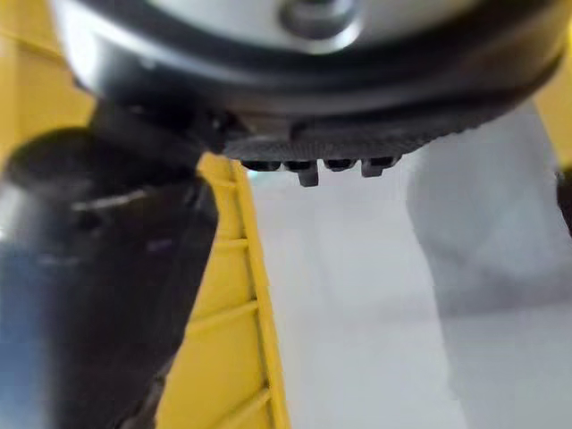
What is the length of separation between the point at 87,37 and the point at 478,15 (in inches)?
2.55

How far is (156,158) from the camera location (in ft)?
0.148

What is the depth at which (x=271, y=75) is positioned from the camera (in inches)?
1.97

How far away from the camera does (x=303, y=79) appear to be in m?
0.051

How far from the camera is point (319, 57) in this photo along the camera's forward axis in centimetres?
5.0

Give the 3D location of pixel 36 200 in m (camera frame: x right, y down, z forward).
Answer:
(-0.035, -0.003, 0.037)

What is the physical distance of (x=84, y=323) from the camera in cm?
4.0

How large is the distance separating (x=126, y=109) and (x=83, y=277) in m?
0.029

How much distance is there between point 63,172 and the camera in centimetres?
3.8

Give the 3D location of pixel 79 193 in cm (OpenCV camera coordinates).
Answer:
(-3.0, -0.4, 3.8)

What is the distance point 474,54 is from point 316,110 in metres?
0.028

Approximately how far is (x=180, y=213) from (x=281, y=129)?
1.11 inches

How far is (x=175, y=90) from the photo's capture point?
0.164 feet

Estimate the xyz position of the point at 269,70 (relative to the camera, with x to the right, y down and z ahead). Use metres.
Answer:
(-0.004, -0.028, 0.050)

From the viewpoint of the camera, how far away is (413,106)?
5.5cm

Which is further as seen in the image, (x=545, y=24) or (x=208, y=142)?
(x=208, y=142)

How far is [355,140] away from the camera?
65 millimetres
